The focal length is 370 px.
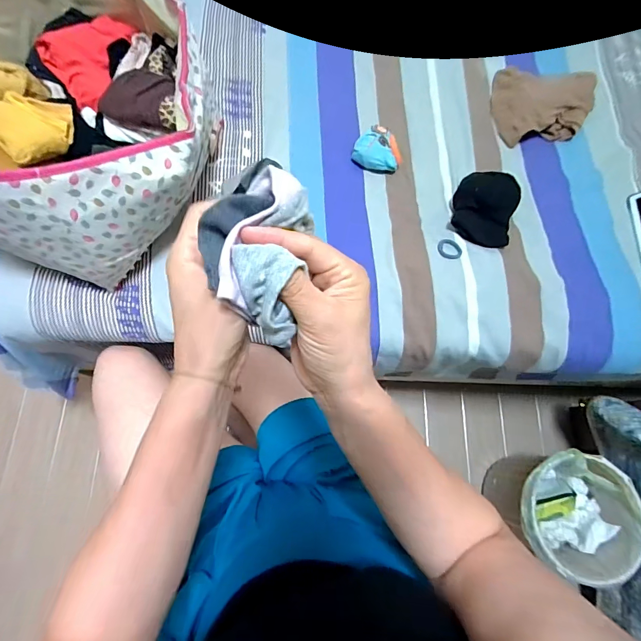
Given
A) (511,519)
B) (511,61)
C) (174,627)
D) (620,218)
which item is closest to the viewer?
(174,627)

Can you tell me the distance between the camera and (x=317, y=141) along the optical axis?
700 millimetres

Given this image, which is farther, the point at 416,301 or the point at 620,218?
the point at 620,218

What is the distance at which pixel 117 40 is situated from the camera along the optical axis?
0.58 m

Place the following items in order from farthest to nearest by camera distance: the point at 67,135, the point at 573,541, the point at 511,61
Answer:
the point at 573,541
the point at 511,61
the point at 67,135

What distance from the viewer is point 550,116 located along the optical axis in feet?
2.37

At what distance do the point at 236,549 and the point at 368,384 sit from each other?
11.34 inches

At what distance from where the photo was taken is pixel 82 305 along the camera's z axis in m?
0.58

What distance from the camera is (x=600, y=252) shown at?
27.15 inches

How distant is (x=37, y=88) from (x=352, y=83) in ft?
1.78

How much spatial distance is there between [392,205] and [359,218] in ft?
0.24

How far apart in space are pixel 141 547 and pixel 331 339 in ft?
0.62

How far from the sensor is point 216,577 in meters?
0.40

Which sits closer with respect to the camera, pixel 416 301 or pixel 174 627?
pixel 174 627

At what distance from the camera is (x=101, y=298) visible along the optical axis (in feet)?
1.92

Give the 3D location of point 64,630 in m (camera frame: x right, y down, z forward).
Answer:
(-0.165, 0.200, 0.241)

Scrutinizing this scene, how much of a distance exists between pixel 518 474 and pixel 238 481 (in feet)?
2.85

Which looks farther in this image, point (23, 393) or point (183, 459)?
point (23, 393)

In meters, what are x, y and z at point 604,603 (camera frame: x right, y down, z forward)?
(0.679, 0.676, 0.893)

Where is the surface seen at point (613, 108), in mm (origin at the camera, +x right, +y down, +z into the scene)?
(619, -448, 789)

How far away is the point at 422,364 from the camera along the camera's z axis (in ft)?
2.19

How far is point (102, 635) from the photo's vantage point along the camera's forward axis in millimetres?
233

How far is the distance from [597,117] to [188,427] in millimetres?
1012
